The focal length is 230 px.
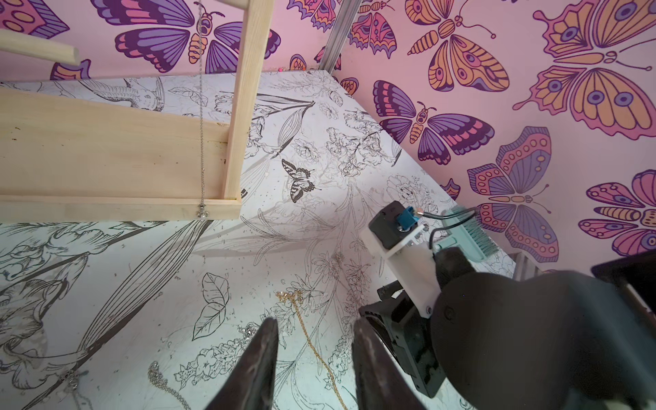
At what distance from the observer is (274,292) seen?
0.950 ft

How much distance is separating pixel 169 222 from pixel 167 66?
0.331 metres

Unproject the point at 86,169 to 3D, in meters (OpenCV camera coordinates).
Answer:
(-0.285, -0.037, 0.284)

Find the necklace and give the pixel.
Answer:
(202, 117)

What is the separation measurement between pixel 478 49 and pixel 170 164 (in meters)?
0.625

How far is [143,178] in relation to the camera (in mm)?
305

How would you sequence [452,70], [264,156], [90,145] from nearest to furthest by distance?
[90,145] < [264,156] < [452,70]

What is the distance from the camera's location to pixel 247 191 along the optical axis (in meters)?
0.357

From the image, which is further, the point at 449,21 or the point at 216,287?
the point at 449,21

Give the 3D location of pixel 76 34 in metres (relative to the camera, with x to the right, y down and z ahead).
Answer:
(-0.356, -0.232, 0.339)

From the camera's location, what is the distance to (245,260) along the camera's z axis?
11.75 inches

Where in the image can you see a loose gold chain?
[312, 344]

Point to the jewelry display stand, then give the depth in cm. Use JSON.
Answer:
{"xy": [106, 156], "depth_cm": 30.1}

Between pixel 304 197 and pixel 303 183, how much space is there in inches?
1.15

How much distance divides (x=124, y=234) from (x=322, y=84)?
1.883 feet

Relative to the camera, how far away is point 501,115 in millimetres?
493

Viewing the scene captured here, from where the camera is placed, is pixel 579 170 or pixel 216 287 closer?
pixel 216 287

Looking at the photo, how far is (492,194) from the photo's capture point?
554 mm

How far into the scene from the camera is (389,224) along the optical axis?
213 millimetres

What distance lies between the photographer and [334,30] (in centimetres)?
66.8
